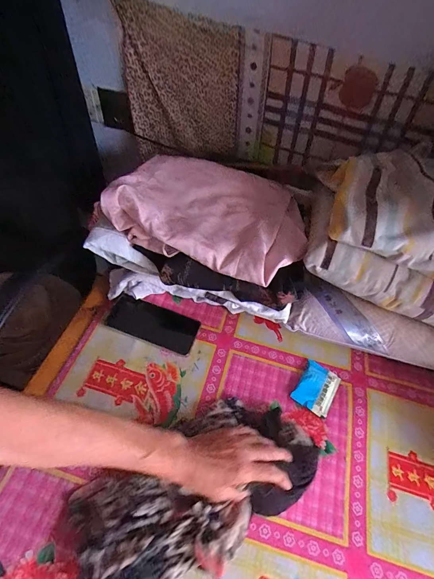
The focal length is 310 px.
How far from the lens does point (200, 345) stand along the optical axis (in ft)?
1.857

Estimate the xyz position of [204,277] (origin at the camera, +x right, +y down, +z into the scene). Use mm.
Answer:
(-20, -20, 518)

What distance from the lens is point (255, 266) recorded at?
0.490 m

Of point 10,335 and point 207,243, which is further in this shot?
point 10,335

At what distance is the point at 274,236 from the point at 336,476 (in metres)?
0.387

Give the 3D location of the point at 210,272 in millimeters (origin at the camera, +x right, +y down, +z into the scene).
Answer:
(-11, -29, 514)

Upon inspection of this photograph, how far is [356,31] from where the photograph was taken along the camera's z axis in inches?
21.73

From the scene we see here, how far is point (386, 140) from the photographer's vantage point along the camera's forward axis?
2.126ft

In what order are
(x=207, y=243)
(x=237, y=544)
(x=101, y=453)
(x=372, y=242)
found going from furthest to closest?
1. (x=207, y=243)
2. (x=372, y=242)
3. (x=237, y=544)
4. (x=101, y=453)

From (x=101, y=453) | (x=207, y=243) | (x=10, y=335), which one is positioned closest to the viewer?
(x=101, y=453)

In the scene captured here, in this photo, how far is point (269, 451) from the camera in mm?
418

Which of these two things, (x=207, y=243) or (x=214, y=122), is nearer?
(x=207, y=243)

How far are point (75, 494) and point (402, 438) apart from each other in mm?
500

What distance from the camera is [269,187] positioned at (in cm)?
62.4

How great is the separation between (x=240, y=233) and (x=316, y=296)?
175 millimetres

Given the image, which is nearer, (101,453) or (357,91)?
(101,453)

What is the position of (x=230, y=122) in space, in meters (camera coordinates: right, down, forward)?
(0.033, -0.395, 0.726)

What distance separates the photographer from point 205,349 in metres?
0.563

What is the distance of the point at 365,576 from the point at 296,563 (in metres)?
0.089

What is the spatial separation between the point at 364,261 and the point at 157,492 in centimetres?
43.7

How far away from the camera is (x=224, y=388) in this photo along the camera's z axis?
0.521 m

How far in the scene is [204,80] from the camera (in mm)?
676

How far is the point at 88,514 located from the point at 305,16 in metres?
0.873
